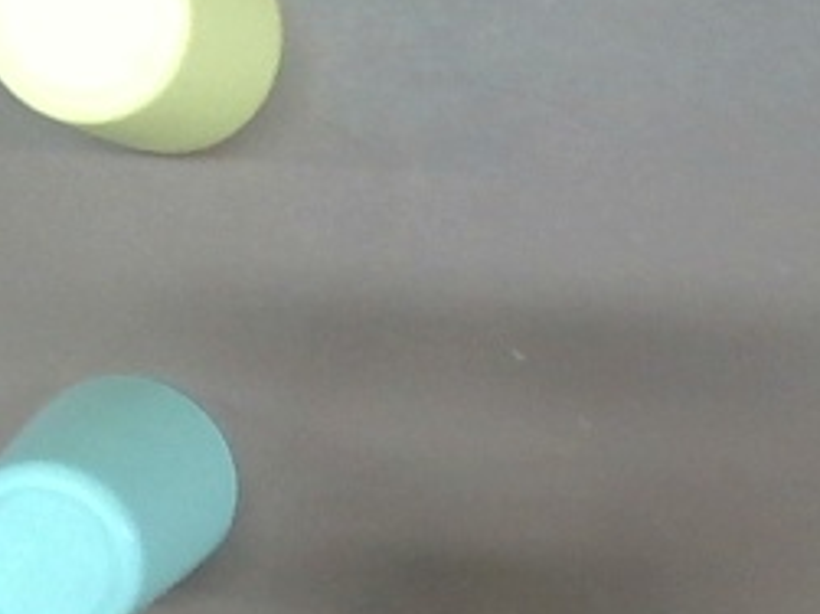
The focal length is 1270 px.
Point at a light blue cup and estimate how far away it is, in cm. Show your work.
Position in the image: (109, 501)
Edge pixels: (17, 438), (164, 586)
Apparent size = √((164 - 17)² + (586 - 438)²) = 209 px
Actual size ≈ 6.0 cm
Depth = focal length · actual size / apparent size = 1270 · 6.0 / 209 = 36.5 cm
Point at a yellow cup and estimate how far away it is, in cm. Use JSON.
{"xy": [129, 27], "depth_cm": 31.8}
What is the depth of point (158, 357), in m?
0.426
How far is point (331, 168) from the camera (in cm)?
40.9
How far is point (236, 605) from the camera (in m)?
0.446
